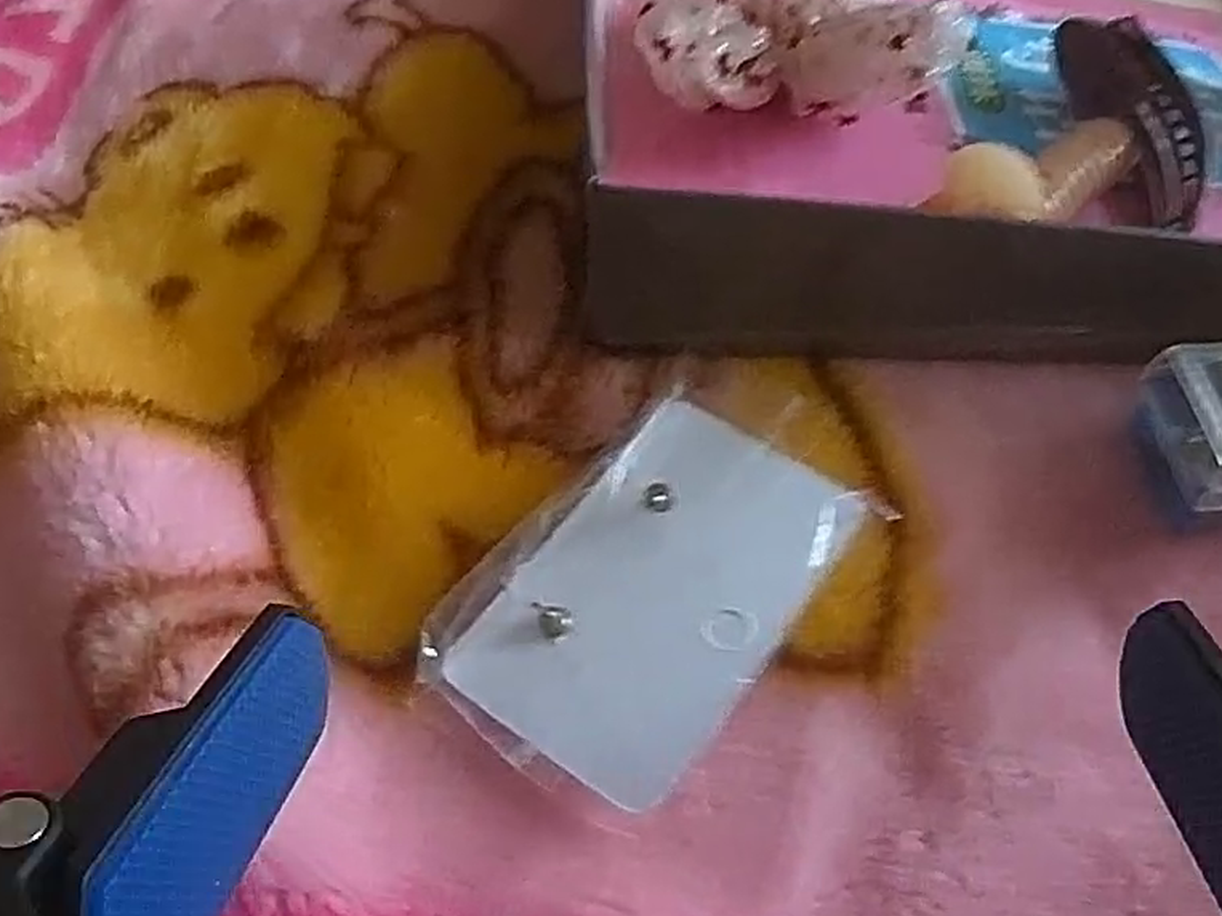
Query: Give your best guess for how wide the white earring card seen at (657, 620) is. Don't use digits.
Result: Forty-two millimetres
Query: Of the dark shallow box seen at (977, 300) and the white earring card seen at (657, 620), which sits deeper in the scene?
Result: The dark shallow box
